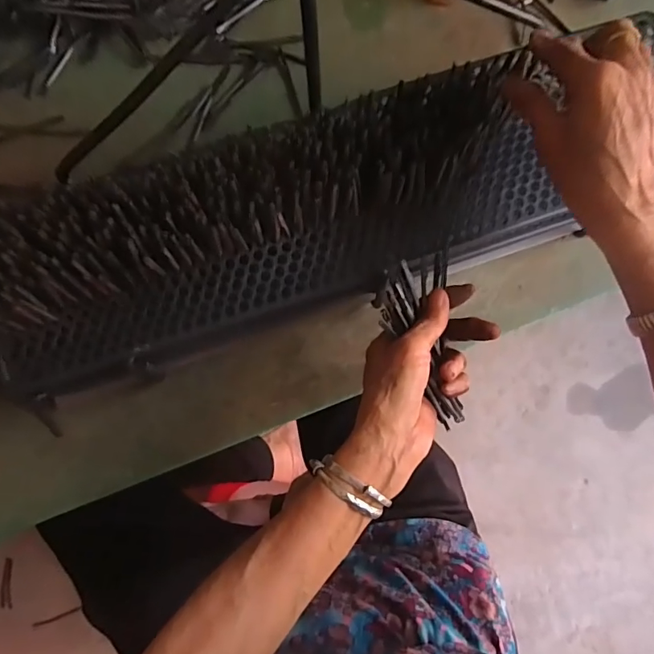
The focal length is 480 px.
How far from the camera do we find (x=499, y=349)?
1051 mm

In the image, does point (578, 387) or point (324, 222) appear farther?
point (578, 387)

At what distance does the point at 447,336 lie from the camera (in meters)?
0.366

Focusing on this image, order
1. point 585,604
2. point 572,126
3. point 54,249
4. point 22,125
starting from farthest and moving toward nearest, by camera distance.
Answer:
point 585,604
point 22,125
point 54,249
point 572,126

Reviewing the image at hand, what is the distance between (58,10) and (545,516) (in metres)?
1.166

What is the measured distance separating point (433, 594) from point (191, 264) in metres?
0.344

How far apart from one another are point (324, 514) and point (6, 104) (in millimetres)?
502

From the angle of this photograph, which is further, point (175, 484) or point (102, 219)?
point (175, 484)

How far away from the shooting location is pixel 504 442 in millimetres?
1054

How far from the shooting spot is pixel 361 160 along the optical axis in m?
0.399

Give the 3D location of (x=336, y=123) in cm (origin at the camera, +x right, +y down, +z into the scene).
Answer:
(0.9, -15.1, 39.8)

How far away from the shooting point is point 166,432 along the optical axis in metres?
0.457

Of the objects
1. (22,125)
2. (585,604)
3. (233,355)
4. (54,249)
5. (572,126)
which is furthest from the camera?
(585,604)

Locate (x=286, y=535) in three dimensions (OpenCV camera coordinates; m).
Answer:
(-0.026, 0.134, 0.295)

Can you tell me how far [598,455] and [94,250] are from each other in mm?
1102

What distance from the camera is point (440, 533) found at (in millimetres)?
460

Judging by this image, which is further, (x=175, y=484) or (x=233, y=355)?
(x=175, y=484)

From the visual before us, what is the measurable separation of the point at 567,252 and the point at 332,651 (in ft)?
1.419

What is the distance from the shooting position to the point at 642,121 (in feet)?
1.021

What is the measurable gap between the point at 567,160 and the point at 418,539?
352 millimetres

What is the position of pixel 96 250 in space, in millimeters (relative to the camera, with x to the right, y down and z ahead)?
(-166, -52, 376)

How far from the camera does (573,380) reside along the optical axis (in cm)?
108.4

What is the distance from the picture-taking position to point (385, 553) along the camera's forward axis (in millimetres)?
437
